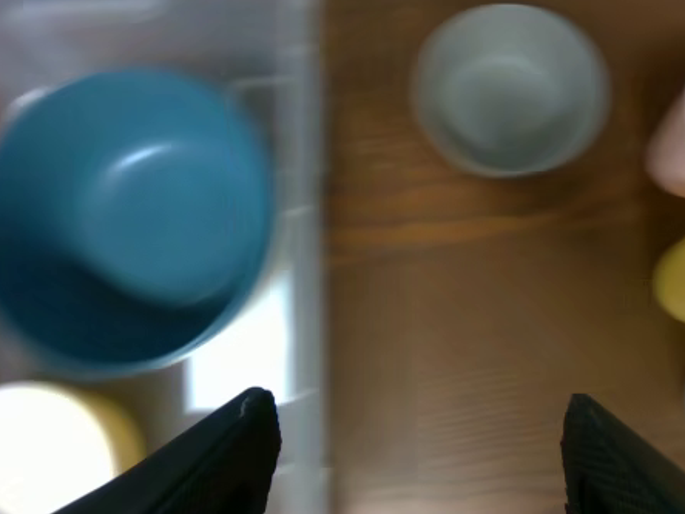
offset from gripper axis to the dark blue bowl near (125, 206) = Left 19.4 centimeters, then down 4.0 centimeters
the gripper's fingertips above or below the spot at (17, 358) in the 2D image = Below
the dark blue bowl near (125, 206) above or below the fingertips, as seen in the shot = Above
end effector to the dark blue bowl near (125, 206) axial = 24.1 centimeters
